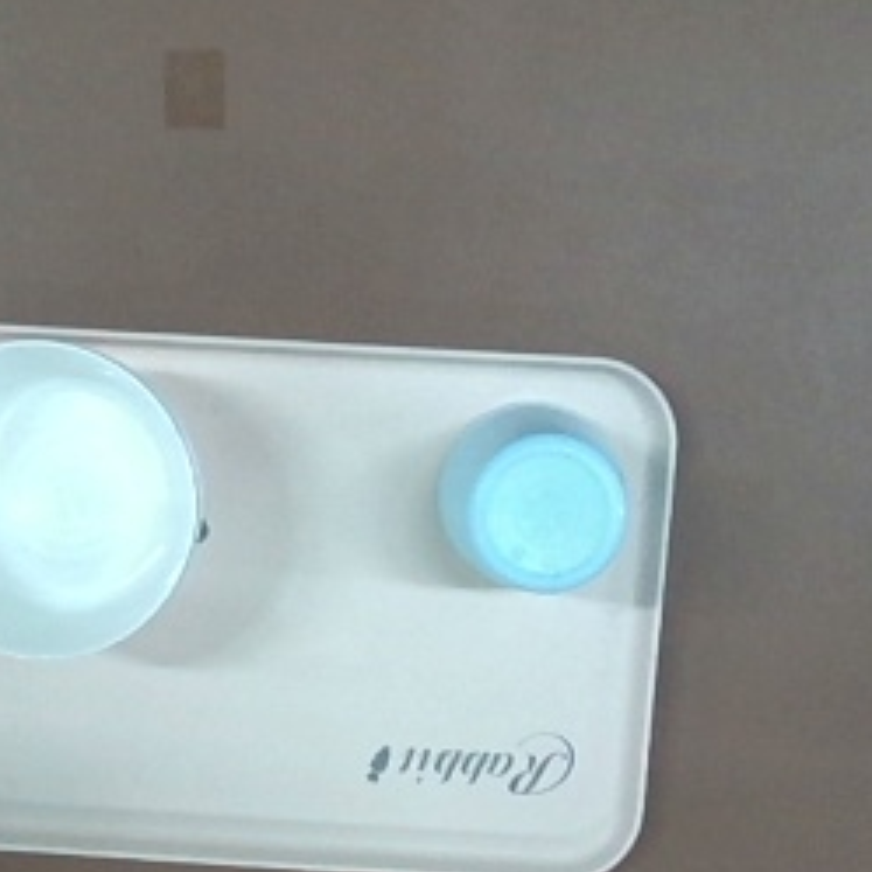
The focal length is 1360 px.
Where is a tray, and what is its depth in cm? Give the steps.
Pixel: (334, 705)
Edges: (277, 865), (308, 344)
Size in the image = √((308 − 277)² + (865 − 344)²) = 522 px
Physical size ≈ 22.2 cm
Distance from the camera = focal length × physical size / size in the image = 1360 × 22.2 / 522 = 57.8 cm
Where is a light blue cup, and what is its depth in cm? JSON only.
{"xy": [530, 478], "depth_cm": 47.4}
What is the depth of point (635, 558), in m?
0.564
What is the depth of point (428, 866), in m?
0.587
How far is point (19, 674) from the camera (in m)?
0.580
